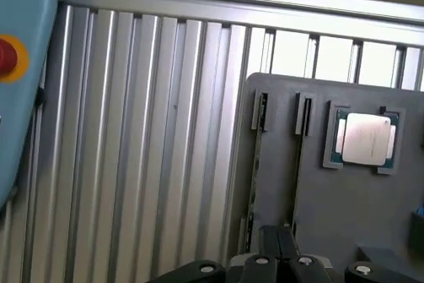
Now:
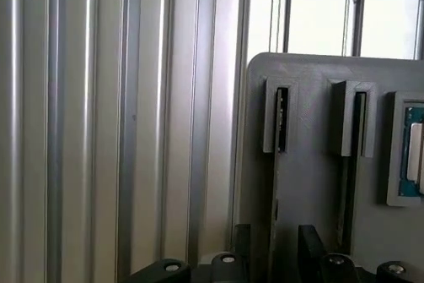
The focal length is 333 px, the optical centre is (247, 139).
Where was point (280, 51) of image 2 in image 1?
[267, 72]
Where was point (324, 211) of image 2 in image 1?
[287, 169]
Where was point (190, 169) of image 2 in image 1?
[207, 140]
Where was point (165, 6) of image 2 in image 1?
[199, 41]
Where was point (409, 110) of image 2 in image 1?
[338, 111]
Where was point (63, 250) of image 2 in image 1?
[126, 185]
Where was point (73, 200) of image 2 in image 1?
[135, 154]
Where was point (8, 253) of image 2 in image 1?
[93, 184]
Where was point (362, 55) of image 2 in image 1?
[315, 77]
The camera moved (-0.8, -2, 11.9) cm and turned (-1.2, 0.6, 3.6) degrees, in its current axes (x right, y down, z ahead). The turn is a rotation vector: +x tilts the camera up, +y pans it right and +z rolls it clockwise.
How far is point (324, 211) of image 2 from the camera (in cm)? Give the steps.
In image 1: (287, 169)
Lens distortion: small
Corrected for the turn = (287, 169) rotated by (1.2, -0.6, -3.6) degrees = (285, 160)
Shift in y = 160 - 211 = -51 px
Pixels from centre = 160 - 139 = 21 px
Depth = (focal length × move down - pixels from centre × move ahead) / shift = (333 × (-2) - 21 × 11.9) / (-51) = (-666 - 249.9) / (-51) = -915.9 / (-51) = 18.0 cm
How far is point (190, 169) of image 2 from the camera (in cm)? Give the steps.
In image 1: (207, 140)
Lens distortion: small
Corrected for the turn = (207, 140) rotated by (1.2, -0.6, -3.6) degrees = (203, 136)
Shift in y = 136 - 169 = -33 px
Pixels from centre = 136 - 139 = -3 px
Depth = (focal length × move down - pixels from centre × move ahead) / shift = (333 × (-2) - (-3) × 11.9) / (-33) = (-666 - (-35.7)) / (-33) = -630.3 / (-33) = 19.1 cm
